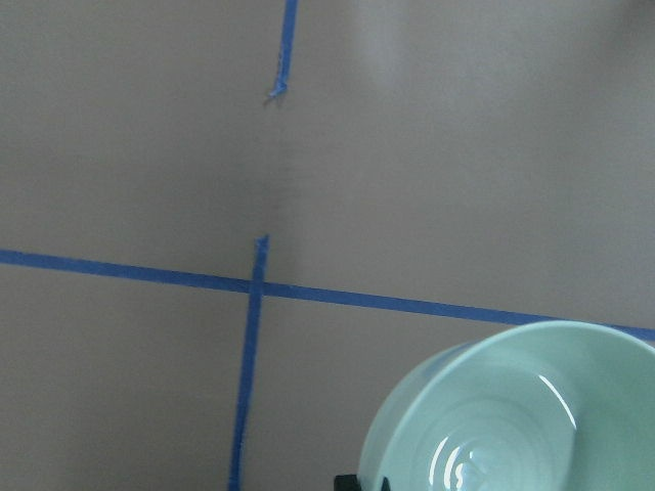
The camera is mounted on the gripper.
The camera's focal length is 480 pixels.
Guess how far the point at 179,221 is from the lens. Its depth is about 36 centimetres.
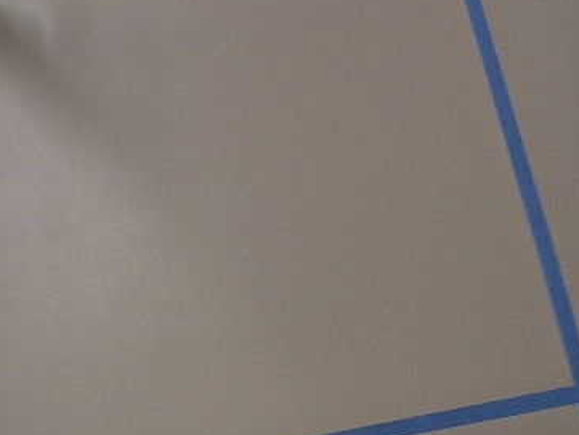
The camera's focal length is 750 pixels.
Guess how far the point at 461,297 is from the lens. Its depth is about 45 centimetres.
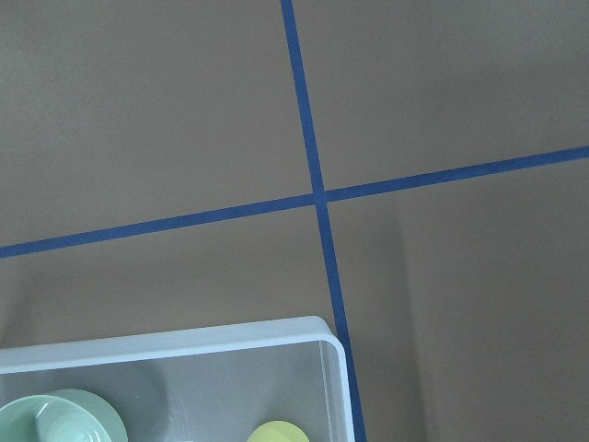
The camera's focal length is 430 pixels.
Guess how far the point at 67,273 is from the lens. Its depth is about 38 centimetres.
